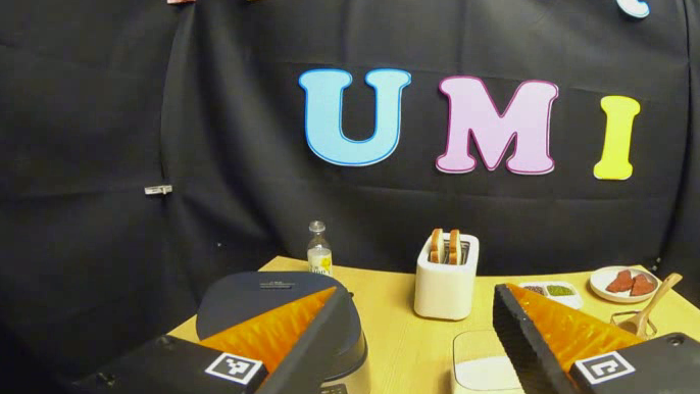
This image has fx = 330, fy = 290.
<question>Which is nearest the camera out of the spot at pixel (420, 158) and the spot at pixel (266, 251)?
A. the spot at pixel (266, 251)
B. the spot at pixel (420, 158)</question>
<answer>B</answer>
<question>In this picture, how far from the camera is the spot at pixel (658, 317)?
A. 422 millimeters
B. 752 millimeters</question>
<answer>A</answer>
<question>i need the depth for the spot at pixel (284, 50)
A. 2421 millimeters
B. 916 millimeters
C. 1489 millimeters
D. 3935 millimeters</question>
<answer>B</answer>
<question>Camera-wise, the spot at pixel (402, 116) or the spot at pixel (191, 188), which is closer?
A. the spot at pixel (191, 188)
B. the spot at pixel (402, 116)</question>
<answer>B</answer>
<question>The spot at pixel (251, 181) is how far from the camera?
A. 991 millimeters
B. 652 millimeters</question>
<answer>A</answer>
